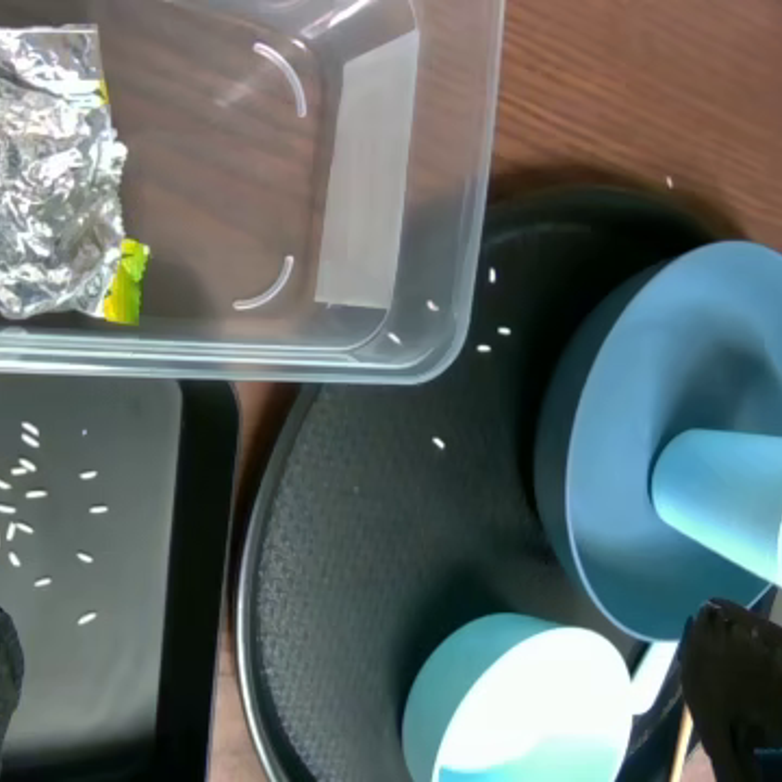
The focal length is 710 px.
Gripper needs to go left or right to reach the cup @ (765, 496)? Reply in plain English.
Easy: right.
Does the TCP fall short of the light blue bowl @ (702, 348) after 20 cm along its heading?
yep
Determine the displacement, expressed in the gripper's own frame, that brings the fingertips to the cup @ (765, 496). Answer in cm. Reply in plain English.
Shift 19.2 cm right, 11.4 cm down and 20.1 cm forward.
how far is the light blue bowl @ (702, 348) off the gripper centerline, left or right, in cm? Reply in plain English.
About 19.7 cm right.
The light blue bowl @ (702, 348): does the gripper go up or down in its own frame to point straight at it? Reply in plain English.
Shift down.
